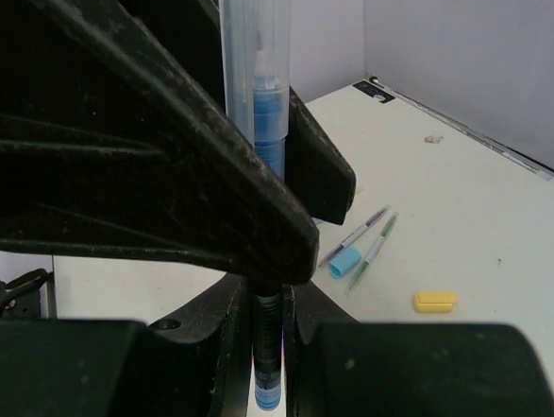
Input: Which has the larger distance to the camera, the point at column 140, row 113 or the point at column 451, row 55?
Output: I think the point at column 451, row 55.
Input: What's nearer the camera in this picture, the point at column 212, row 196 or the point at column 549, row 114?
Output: The closer one is the point at column 212, row 196.
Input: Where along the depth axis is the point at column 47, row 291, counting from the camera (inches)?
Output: About 21.2 in from the camera.
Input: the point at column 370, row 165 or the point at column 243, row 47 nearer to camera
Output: The point at column 243, row 47 is closer.
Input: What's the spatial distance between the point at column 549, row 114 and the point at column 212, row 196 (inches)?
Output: It comes to 25.2 in.
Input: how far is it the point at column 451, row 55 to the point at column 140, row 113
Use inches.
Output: 28.0 in
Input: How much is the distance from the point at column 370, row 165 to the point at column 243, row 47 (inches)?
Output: Estimated: 22.5 in.
